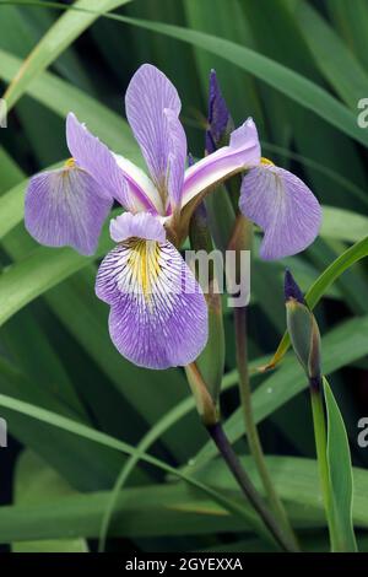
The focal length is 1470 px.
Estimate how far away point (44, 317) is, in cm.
56.5
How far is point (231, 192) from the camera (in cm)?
41.9
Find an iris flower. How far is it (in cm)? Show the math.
Position in the image: (144, 221)
Edges: (139, 69), (146, 366)
Size in the image = √((146 − 139)² + (366 − 69)²) = 297 px
Real size ≈ 7.7 cm
Depth = focal length × real size / size in the image = 1470 × 7.7 / 297 = 38.1 cm
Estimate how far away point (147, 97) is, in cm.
39.1
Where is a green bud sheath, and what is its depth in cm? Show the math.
Position in the image: (215, 312)
Edges: (203, 204), (215, 403)
Size in the image = √((215 − 203)² + (403 − 204)²) = 199 px
Real size ≈ 5.6 cm
Depth = focal length × real size / size in the image = 1470 × 5.6 / 199 = 41.4 cm
